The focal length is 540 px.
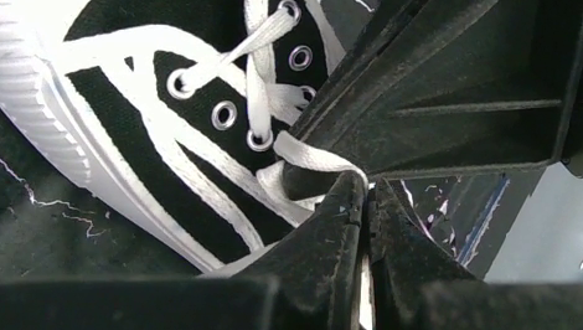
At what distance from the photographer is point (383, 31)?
137mm

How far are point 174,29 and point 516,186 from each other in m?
0.392

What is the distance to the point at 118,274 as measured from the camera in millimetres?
207

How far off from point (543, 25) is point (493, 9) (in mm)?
15

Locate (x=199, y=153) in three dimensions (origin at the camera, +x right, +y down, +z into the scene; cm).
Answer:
(-2.6, -0.4, 16.1)

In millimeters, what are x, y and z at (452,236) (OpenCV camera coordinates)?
(121, 54, 396)

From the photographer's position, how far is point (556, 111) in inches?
5.42

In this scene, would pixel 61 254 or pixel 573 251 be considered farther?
pixel 573 251

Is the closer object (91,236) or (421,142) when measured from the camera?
(421,142)

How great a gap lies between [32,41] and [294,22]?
7.0cm

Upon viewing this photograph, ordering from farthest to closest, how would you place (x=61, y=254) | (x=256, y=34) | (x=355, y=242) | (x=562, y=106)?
1. (x=61, y=254)
2. (x=256, y=34)
3. (x=562, y=106)
4. (x=355, y=242)

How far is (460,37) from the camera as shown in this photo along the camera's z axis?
13.1 centimetres

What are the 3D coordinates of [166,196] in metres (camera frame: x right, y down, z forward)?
(-0.035, 0.009, 0.165)

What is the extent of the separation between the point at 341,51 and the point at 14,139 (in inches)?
4.10

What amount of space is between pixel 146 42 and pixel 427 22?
7.3 cm

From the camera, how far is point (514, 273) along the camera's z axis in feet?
1.664

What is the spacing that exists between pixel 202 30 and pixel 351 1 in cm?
12.1

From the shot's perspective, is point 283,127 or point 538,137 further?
point 283,127

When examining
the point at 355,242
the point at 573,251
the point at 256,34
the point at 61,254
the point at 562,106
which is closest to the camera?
the point at 355,242

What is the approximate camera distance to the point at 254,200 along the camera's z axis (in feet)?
0.557

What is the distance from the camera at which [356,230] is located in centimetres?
10.5

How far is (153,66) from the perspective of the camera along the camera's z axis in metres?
0.149

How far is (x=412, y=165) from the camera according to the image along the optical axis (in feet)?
0.507
